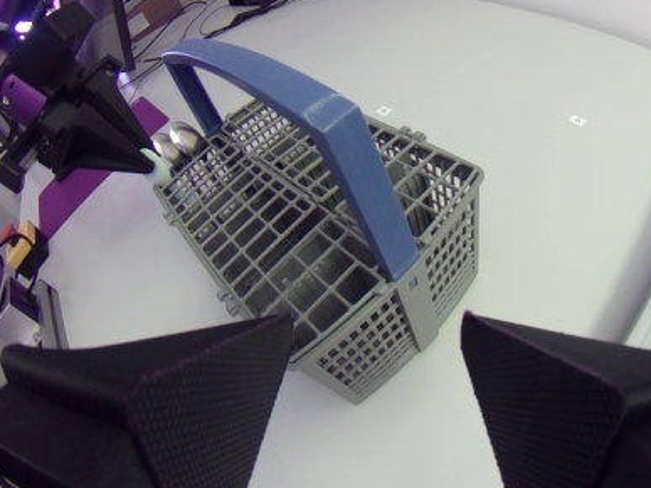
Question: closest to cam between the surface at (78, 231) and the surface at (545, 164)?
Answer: The surface at (545, 164).

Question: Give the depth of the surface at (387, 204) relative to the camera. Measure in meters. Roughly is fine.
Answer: ~0.16 m.

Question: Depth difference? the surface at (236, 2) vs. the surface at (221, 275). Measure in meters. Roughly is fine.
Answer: ~0.78 m.

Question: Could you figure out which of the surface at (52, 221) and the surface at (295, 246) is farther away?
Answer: The surface at (52, 221).

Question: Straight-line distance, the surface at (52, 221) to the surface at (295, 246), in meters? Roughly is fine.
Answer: ~0.66 m.

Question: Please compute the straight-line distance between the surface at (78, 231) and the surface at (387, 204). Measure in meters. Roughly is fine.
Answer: ~0.60 m.

